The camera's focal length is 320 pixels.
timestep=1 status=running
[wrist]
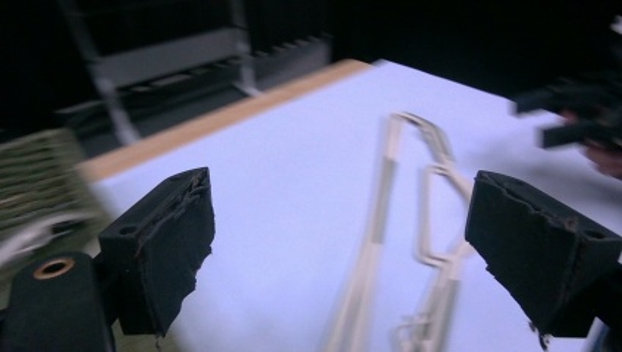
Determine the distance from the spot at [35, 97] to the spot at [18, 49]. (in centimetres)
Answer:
About 22.5 centimetres.
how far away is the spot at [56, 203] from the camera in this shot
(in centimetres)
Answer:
I'd say 32.5 centimetres.
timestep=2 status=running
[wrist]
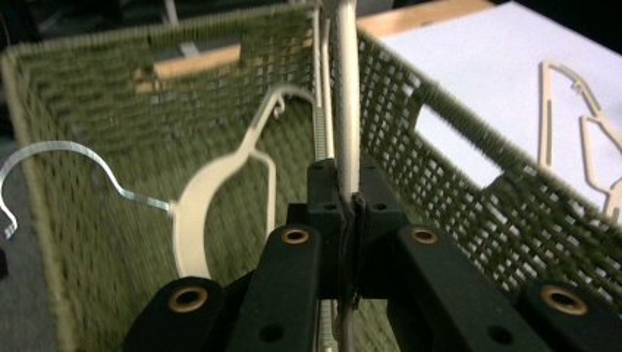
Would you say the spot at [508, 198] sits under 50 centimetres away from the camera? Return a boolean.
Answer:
true
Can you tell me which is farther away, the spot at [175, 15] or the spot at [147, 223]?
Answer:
The spot at [175, 15] is the farther one.
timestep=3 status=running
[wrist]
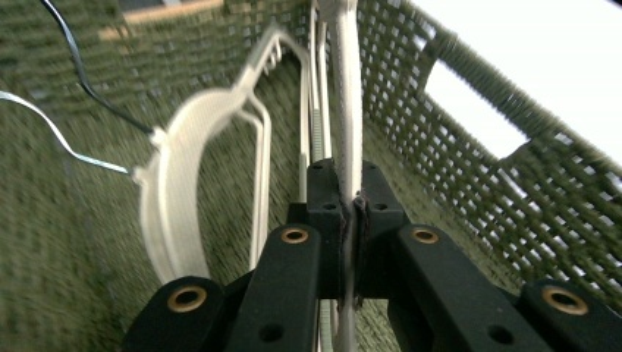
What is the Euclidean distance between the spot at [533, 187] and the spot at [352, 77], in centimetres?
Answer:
Roughly 18.0 centimetres in a straight line.
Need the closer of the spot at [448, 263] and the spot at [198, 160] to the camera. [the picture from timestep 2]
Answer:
The spot at [448, 263] is in front.
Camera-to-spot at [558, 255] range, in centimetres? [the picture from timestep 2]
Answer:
Somewhere near 21.0 centimetres.
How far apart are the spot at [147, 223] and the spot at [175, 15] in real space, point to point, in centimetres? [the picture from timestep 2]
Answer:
~161.0 centimetres
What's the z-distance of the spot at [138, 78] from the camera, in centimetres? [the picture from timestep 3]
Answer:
26.7 centimetres.
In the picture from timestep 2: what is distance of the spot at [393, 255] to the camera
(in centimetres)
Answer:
It's about 7.6 centimetres away.
